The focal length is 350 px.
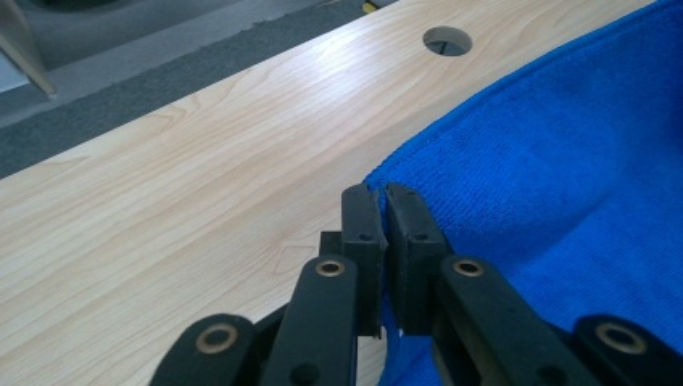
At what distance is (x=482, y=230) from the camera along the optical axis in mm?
169

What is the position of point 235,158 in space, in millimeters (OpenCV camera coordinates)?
(-83, -27, 272)

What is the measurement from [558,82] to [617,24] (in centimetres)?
5.1

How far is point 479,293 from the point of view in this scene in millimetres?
63

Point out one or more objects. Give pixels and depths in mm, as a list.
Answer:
- cloth (566, 169): 199 mm

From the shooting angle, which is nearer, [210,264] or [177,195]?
[210,264]

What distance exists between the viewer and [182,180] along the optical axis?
26.1cm

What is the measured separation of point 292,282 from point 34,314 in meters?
0.156

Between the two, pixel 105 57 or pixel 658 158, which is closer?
pixel 658 158

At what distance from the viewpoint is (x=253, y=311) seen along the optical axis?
0.210 meters

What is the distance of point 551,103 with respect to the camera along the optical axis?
193 mm

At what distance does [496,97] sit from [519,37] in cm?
23.3

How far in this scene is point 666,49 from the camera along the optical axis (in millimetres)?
206

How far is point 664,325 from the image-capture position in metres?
0.204

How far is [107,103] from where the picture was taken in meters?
1.131

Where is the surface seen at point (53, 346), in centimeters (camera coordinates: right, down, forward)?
(-16.6, 8.9, 20.0)

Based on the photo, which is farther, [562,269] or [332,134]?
[332,134]

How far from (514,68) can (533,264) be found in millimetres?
197
